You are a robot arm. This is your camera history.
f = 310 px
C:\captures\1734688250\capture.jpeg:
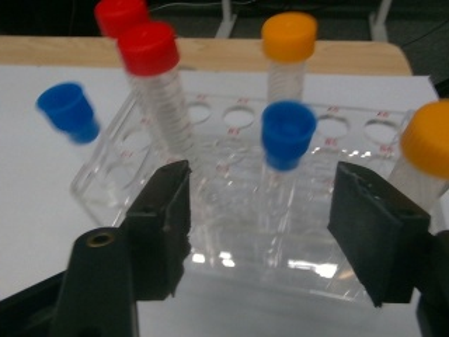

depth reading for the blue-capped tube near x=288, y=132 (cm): 8.9
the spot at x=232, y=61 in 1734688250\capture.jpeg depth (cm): 35.1
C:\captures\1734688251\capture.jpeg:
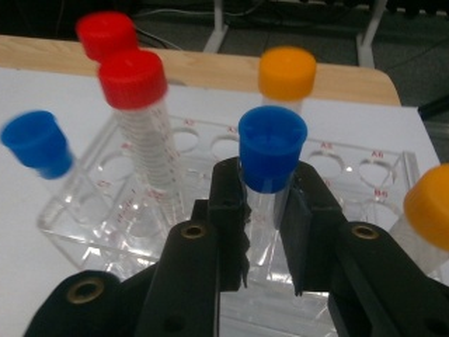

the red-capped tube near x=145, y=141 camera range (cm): 11.3
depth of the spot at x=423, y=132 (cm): 25.8
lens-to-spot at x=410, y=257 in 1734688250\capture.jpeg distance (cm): 6.9
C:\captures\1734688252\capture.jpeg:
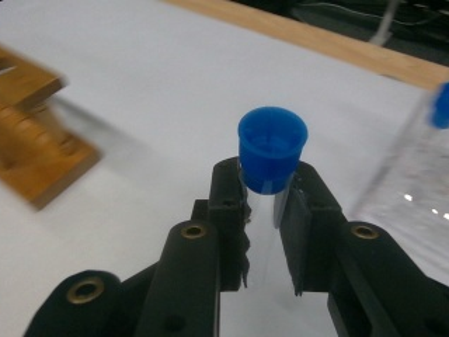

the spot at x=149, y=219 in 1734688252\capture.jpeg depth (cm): 23.3
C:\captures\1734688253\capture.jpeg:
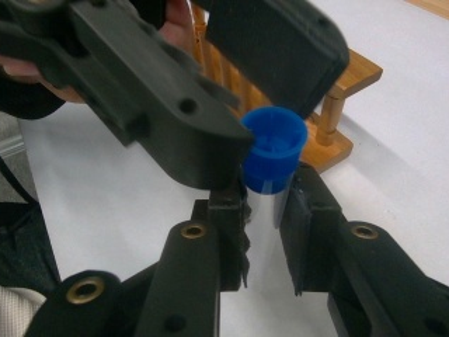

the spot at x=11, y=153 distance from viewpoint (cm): 117.2
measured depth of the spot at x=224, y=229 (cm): 7.5
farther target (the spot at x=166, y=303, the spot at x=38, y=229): spot at x=38, y=229
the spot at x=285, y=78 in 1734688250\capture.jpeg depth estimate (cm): 12.6
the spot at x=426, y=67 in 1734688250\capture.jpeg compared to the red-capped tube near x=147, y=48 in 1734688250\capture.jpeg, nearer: red-capped tube near x=147, y=48 in 1734688250\capture.jpeg
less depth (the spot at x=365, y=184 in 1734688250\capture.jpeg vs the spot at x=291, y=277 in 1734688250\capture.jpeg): spot at x=365, y=184 in 1734688250\capture.jpeg
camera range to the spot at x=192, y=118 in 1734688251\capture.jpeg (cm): 27.3
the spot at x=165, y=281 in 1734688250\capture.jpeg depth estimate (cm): 7.6
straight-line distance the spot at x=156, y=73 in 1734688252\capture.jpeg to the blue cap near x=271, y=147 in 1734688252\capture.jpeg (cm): 30.6
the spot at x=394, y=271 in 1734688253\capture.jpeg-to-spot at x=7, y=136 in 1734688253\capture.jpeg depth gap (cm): 116.7
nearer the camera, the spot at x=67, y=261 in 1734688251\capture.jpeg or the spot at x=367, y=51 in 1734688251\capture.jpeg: spot at x=67, y=261 in 1734688251\capture.jpeg
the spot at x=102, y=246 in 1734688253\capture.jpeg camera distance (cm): 22.3
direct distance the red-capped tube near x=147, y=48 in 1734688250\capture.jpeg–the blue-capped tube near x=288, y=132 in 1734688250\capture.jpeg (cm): 5.6
